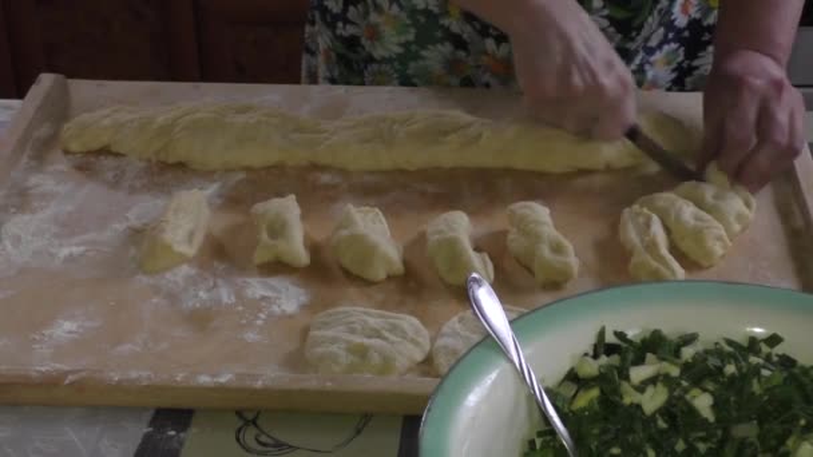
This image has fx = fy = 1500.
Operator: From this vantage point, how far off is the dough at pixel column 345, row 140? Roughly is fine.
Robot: Roughly 5 feet
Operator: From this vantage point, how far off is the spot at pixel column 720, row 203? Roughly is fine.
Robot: Roughly 4 feet
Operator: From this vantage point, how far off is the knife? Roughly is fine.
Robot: Roughly 4 feet
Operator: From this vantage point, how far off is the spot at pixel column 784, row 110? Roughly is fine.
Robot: Roughly 4 feet
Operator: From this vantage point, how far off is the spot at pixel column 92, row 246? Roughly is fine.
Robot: Roughly 4 feet
